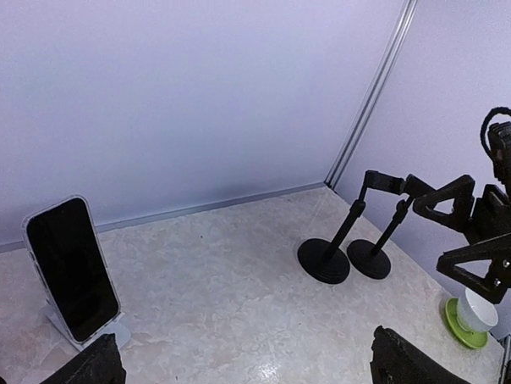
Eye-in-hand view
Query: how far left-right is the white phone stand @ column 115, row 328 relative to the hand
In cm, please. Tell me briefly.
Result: I'd say 16.0 cm to the left.
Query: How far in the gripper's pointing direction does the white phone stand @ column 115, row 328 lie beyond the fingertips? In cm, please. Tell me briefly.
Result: About 16.6 cm.
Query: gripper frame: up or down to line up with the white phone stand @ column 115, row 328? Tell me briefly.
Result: Move down.
